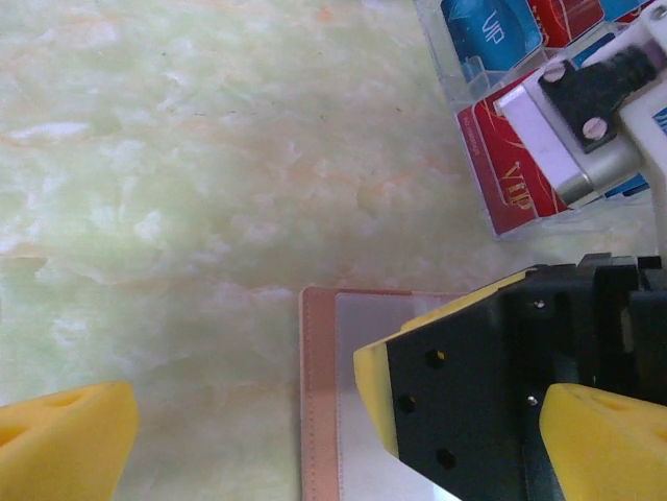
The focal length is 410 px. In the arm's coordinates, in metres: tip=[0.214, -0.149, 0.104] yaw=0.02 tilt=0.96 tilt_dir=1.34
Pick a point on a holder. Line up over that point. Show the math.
Holder: at (320, 397)
Going straight down, the gripper lands at: (266, 398)
Gap right in the image ≈ 0.024 m
Gap up in the image ≈ 0.002 m
Image right, in the arm's axes = (cos(yaw), sin(yaw)) = (cos(0.02), sin(0.02)) = (1.000, 0.020)
Image up, in the arm's axes = (-sin(yaw), cos(yaw)) = (-0.020, 1.000)
Move = gap right × image right + gap up × image up = 0.024 × (1.000, 0.020) + 0.002 × (-0.020, 1.000) = (0.024, 0.002) m
Target = tip + move = (0.214, -0.149) + (0.024, 0.002) = (0.238, -0.147) m
Length of the move = √(0.024² + 0.002²) = 0.024 m
Lined up before the move (within 0.02 m)? 0.024 ≥ 0.02, so no
